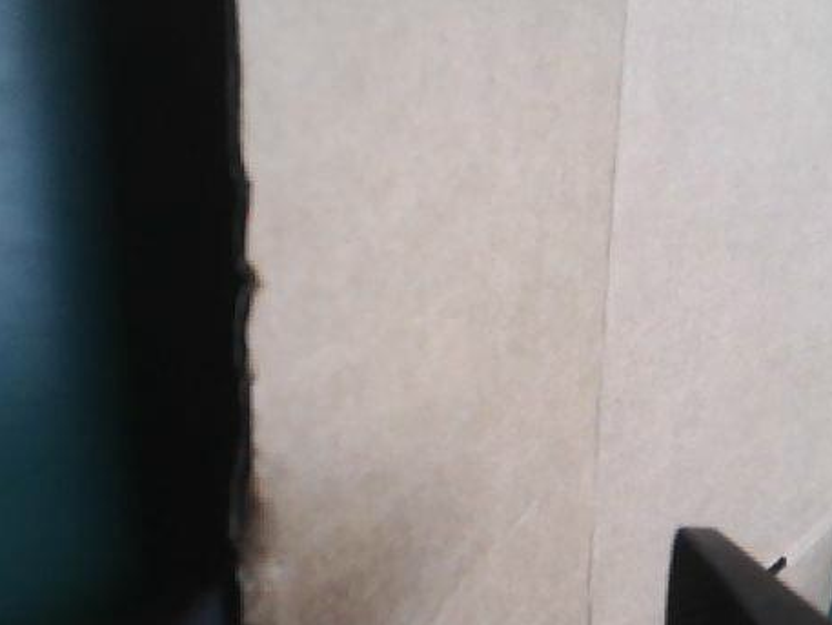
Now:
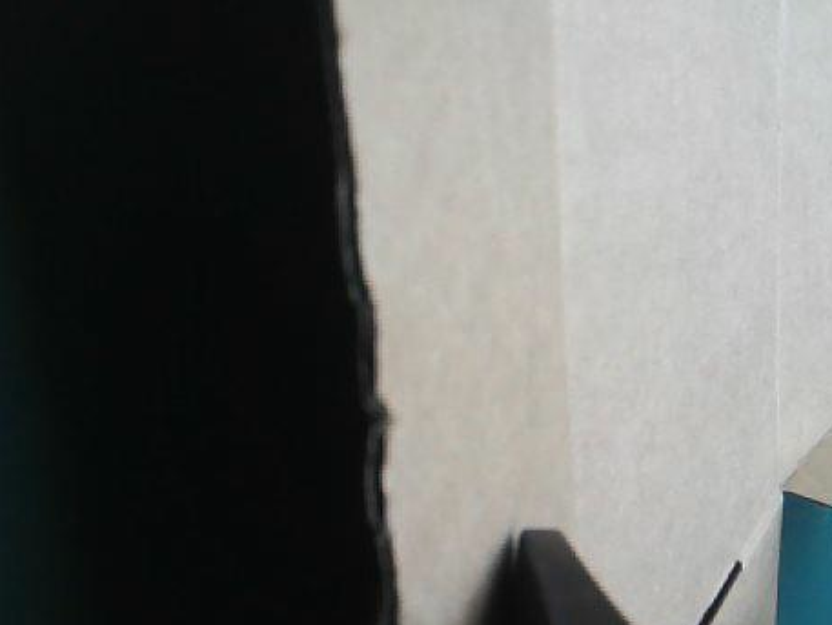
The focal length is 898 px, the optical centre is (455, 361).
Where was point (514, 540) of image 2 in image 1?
moved
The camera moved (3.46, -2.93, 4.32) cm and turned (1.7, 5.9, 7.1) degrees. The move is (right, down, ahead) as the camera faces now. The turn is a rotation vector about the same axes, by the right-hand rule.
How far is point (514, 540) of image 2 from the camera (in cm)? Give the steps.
In image 1: it moved, so can't triangulate
Depth ≈ 11.7 cm
